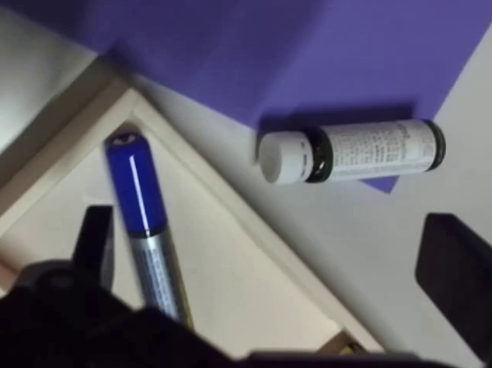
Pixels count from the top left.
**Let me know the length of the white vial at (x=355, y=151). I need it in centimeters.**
around 8.1 cm

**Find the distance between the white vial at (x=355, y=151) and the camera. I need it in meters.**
Depth: 0.232 m.

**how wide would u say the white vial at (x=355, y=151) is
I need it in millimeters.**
I'd put it at 24 mm.

